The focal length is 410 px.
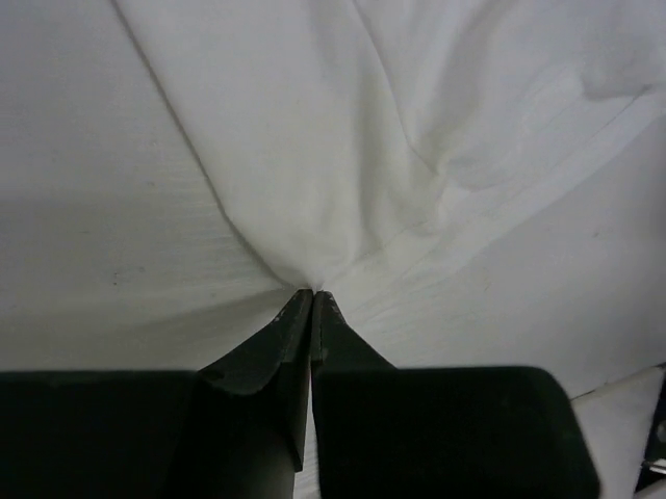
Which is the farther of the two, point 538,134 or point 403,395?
point 538,134

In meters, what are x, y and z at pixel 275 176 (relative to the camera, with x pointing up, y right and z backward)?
(0.029, -0.018, -0.147)

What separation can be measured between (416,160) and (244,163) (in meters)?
0.074

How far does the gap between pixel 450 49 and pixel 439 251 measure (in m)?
0.087

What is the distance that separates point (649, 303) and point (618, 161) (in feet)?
0.401

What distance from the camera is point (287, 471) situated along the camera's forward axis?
0.071 m

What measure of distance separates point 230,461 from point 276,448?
2.4 cm

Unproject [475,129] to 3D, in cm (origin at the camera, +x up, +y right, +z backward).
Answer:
(5.6, 6.6, -17.8)

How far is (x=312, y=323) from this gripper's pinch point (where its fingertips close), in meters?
0.036

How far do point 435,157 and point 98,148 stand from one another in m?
0.128

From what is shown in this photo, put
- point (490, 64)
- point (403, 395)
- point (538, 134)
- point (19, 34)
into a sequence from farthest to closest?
point (538, 134), point (490, 64), point (19, 34), point (403, 395)

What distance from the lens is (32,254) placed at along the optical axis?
121 mm

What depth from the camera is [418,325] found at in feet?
0.645

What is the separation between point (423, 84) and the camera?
0.166 m

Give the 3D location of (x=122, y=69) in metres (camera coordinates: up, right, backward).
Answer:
(0.055, -0.060, -0.119)

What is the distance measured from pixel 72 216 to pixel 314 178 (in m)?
0.082

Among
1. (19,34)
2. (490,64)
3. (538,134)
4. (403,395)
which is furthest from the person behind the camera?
(538,134)

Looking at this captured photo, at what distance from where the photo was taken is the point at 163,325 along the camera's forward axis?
0.472ft

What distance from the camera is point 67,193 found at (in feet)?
0.398

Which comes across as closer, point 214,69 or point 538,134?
point 214,69

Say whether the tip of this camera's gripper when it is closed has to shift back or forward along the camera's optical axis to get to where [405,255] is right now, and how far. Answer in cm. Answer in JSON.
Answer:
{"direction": "forward", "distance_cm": 3.2}

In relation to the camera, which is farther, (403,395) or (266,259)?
(266,259)

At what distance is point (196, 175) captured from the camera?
0.445 ft

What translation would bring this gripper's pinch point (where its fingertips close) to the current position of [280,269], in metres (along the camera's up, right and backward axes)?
(0.011, -0.012, -0.007)

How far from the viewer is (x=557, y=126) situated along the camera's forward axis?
0.204 metres

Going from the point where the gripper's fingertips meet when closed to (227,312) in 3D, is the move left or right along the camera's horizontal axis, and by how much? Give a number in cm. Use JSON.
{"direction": "left", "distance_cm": 3.2}

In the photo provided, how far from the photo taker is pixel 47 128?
11.5cm
